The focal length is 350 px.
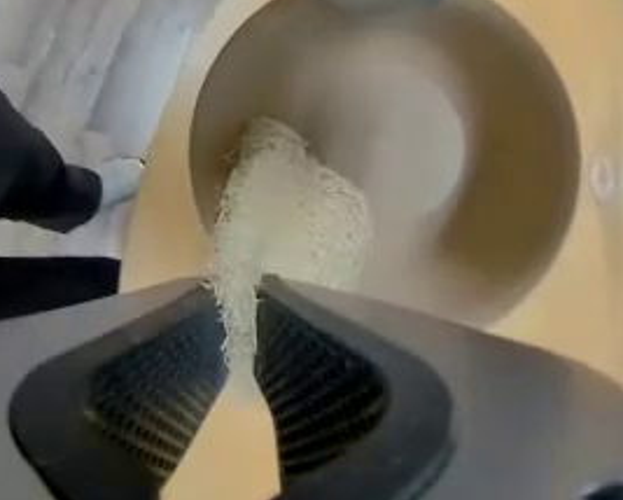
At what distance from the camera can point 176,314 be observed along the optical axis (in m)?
0.091

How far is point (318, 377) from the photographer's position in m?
0.095

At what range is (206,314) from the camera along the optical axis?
10.4cm

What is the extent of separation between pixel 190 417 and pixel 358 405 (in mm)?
55

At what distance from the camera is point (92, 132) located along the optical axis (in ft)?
2.365

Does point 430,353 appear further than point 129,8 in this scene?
No

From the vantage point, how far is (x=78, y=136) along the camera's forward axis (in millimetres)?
710

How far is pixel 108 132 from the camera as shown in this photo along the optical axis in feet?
2.419

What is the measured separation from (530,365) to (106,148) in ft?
2.941

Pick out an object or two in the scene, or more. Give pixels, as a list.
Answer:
- bowl (460, 125)
- pale yellow sponge (288, 211)

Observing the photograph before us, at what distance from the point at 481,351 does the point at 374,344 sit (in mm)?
23

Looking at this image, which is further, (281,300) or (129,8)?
(129,8)

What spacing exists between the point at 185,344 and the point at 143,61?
0.890 meters

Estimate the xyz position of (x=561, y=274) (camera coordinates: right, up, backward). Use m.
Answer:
(0.249, -0.041, -0.347)

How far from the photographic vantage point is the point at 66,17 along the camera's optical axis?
62.4 cm

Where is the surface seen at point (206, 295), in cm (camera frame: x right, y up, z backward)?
(-3.0, -1.4, -10.6)

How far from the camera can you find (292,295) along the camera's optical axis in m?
0.108

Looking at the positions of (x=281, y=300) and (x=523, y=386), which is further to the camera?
(x=281, y=300)
